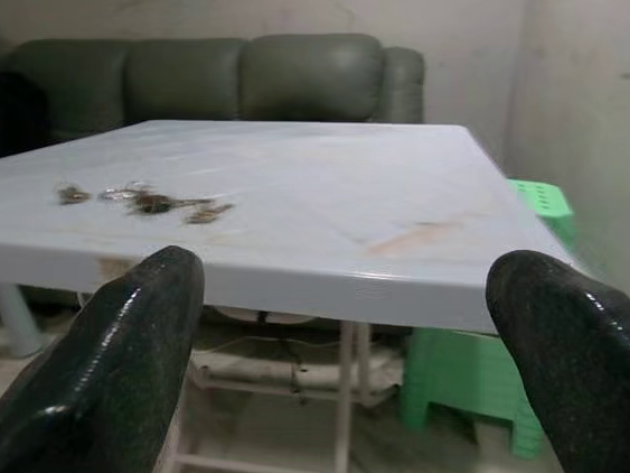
Relative to the camera, the spot at pixel (621,192) sits at a depth of 89.7 cm.
Relative to the camera, the spot at pixel (347,211) sits at a depth of 47.9 cm.
Relative to the camera, the spot at pixel (581,444) sits at a depth of 7.0 cm.
Relative to the camera, the spot at pixel (179,299) sits at a depth of 8.5 cm.
Relative to the camera, the spot at pixel (260,271) sits at a depth of 35.3 cm.
